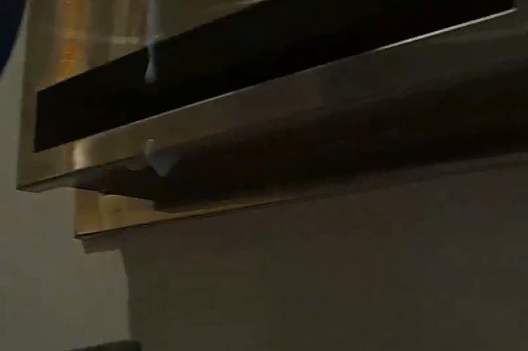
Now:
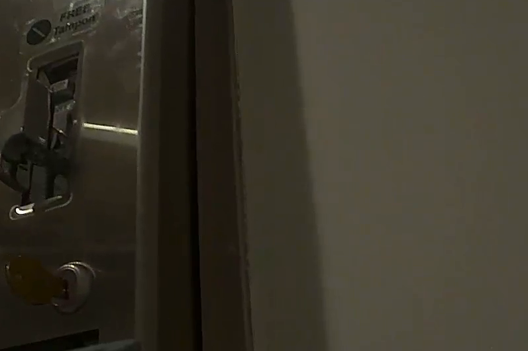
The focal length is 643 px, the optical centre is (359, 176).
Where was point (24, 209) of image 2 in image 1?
out of view
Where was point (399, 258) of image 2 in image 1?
out of view
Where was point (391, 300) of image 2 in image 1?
out of view
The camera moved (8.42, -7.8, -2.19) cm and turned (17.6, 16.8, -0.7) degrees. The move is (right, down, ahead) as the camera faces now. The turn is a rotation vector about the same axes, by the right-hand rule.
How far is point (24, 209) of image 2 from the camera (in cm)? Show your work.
Match in image 1: out of view, so can't triangulate
Depth by eye: about 28.4 cm
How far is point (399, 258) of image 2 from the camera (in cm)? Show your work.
Match in image 1: out of view, so can't triangulate
Depth by eye: about 28.3 cm
